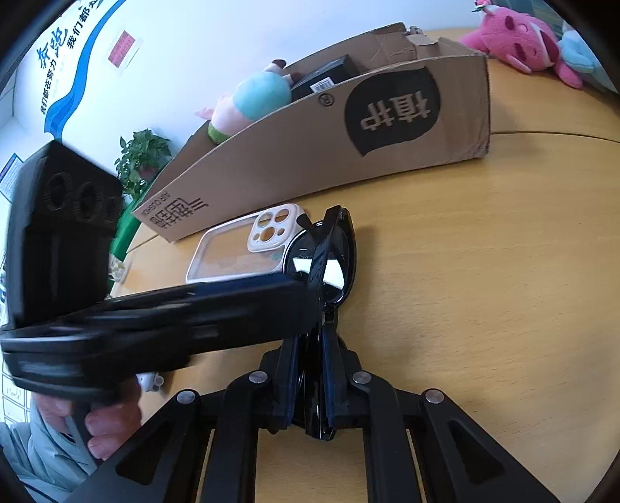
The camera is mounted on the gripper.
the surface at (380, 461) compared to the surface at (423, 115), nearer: surface at (380, 461)
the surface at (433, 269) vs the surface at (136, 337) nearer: surface at (136, 337)
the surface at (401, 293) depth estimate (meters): 0.13
